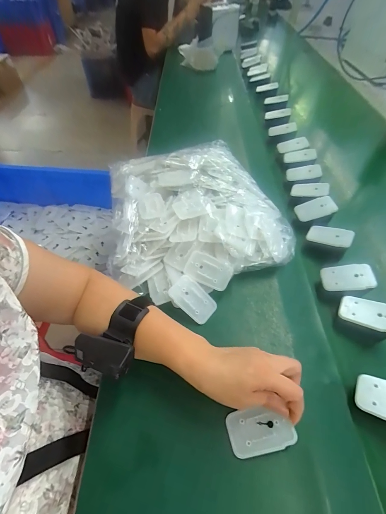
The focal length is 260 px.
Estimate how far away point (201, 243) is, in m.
0.43
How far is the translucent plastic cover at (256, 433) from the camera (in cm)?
28.3
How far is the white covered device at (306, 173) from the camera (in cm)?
56.4
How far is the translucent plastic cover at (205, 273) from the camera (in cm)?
38.9
